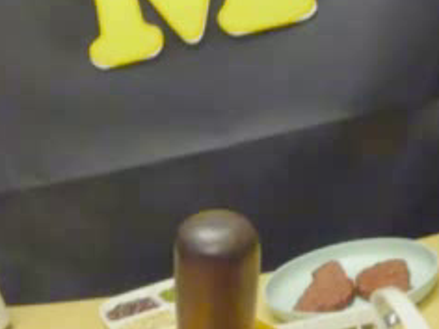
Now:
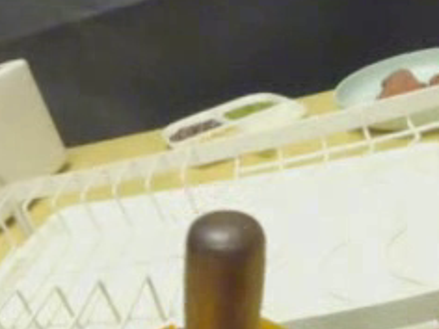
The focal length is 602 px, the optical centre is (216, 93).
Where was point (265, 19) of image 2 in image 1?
[206, 198]
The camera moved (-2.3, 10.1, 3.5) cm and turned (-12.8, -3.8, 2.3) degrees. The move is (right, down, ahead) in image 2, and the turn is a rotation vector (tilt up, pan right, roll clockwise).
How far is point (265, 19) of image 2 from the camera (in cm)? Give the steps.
Match in image 1: (206, 198)
Lens distortion: too large to triangulate
Estimated depth ≈ 86.4 cm
